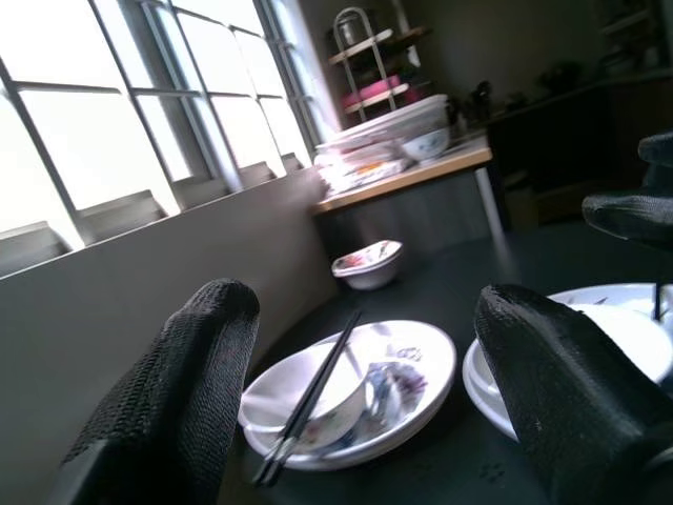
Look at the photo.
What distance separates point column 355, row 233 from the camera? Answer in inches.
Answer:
Around 38.1 in.
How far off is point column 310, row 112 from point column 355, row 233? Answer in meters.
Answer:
I get 0.576 m.
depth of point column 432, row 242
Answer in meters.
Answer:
Looks like 0.922 m.
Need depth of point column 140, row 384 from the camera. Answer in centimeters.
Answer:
Approximately 6.3 cm.
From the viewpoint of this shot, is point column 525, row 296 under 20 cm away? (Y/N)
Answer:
Y
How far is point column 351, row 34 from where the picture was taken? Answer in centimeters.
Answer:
Roughly 134.4 cm from the viewpoint.
